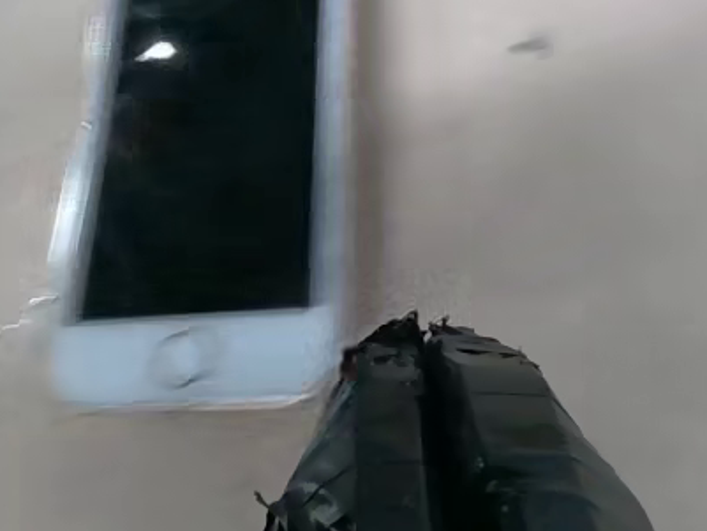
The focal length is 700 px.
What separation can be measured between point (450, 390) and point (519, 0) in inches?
4.26

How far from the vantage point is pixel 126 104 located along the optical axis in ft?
0.48

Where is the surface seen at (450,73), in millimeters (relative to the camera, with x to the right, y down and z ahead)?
(21, -41, 149)

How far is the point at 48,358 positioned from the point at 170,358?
0.03 metres

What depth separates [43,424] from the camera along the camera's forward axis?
13.7 cm

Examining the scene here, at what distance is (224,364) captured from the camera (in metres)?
0.13

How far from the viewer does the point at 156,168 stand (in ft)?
0.46

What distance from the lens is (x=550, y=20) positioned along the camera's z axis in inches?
5.93

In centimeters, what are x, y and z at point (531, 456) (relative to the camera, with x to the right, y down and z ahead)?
(1.7, 1.8, 6.4)

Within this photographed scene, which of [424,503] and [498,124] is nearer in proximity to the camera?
[424,503]

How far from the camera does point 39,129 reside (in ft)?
0.51

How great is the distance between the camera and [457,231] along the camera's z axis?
0.14 m

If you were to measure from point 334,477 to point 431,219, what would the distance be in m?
0.08

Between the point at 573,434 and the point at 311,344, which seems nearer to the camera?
the point at 573,434

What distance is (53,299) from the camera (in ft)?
0.47

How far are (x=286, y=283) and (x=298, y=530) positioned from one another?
71 millimetres

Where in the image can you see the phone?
(207,156)

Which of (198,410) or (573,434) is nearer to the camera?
(573,434)
